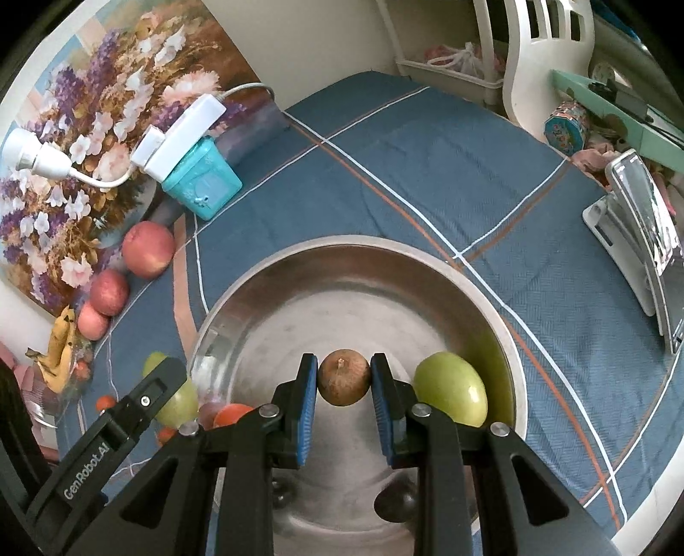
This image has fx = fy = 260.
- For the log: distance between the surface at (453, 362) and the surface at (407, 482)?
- 7.8 centimeters
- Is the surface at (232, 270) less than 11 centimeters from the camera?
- nope
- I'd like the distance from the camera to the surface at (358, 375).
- 10.6 centimeters
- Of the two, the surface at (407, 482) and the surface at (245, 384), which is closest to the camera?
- the surface at (407, 482)
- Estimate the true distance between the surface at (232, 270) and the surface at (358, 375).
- 17.6 centimeters
